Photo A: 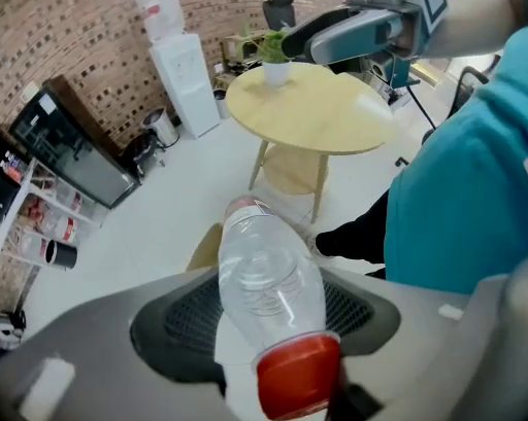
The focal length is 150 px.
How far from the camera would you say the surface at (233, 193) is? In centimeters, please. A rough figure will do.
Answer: 129 cm.
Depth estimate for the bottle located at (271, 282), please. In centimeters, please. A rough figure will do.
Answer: 7 cm.
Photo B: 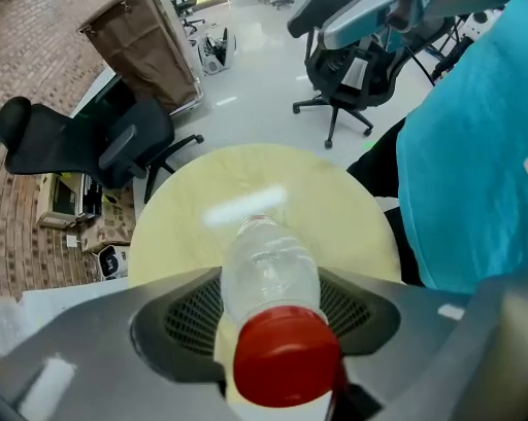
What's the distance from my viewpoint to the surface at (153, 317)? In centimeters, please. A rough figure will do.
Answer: 4 cm.
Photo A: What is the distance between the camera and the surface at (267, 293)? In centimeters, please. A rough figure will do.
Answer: 7 cm.
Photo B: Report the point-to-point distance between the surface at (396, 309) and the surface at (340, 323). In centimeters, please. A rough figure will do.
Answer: 4 cm.
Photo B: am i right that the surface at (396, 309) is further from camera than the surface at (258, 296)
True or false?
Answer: False.
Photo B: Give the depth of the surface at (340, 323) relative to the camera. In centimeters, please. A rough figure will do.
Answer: 7 cm.
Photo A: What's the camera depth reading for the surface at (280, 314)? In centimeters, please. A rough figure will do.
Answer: 7 cm.
